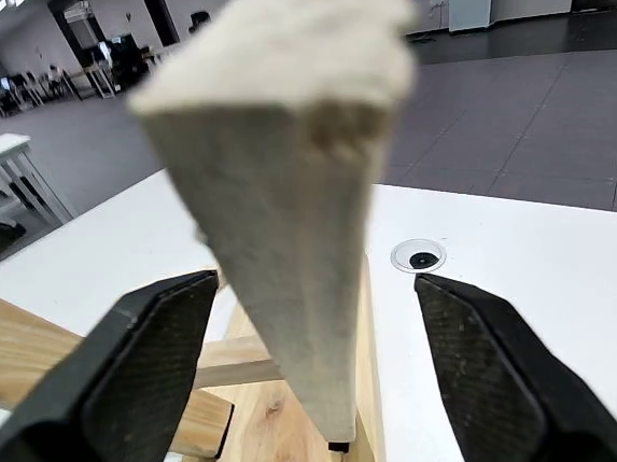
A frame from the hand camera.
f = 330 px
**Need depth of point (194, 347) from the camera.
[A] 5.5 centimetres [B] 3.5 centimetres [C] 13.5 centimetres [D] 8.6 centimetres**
D

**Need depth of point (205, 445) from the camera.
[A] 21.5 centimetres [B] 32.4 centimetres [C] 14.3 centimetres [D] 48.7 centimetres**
A

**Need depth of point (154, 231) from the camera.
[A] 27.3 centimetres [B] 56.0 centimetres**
B

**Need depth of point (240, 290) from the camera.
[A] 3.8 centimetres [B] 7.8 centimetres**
B

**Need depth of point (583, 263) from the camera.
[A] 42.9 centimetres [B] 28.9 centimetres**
B

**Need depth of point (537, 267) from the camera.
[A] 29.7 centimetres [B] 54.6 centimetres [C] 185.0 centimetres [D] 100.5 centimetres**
A

